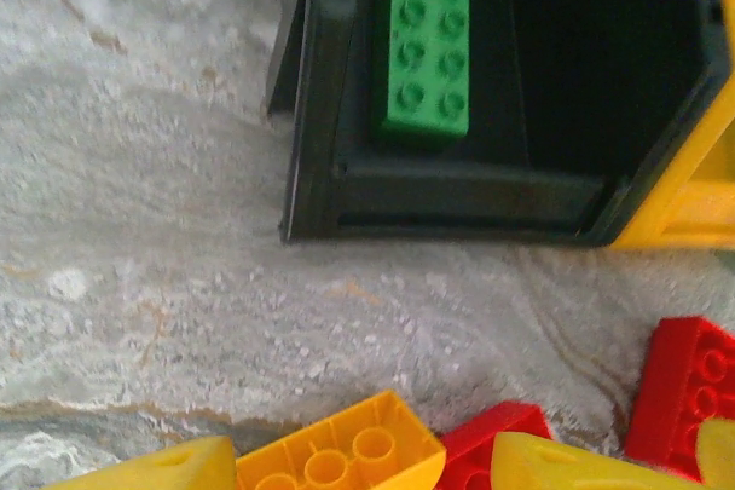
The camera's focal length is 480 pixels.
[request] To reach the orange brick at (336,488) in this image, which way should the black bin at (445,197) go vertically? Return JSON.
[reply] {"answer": "down"}
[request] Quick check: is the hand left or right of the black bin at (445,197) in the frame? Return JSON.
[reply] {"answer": "left"}
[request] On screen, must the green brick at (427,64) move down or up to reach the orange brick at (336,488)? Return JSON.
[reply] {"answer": "down"}
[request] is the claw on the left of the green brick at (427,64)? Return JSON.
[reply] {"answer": true}
